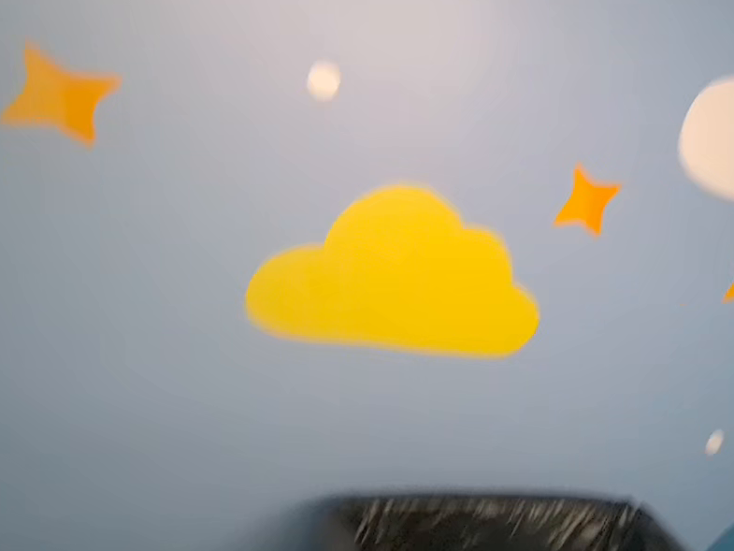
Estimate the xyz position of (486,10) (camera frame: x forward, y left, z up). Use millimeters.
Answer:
(479, -93, 191)

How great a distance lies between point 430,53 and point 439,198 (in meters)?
0.10

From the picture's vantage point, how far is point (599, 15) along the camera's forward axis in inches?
19.78

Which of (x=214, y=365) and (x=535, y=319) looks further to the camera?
(x=535, y=319)

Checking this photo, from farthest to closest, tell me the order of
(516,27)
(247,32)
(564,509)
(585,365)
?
(585,365) → (564,509) → (516,27) → (247,32)

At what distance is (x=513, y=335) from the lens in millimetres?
560

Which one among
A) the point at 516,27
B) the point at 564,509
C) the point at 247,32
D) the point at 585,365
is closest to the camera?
the point at 247,32

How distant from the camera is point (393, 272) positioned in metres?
0.52

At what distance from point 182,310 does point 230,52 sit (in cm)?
16.4

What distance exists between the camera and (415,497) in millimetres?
525

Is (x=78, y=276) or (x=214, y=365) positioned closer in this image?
(x=78, y=276)

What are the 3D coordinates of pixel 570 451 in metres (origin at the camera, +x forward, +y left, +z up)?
(0.614, -0.205, -0.169)

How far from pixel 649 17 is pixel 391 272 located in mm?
313

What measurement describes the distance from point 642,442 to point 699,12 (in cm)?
42.4

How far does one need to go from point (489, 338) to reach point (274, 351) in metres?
0.17

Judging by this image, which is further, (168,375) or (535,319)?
(535,319)

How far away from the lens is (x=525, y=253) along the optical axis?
543mm

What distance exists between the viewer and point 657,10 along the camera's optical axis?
1.685 feet

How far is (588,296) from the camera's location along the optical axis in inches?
22.51

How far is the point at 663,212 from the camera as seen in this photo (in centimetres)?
57.1

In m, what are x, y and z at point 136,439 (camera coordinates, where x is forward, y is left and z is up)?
(0.504, 0.144, -0.103)

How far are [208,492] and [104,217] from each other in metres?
0.20

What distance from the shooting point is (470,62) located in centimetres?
48.6
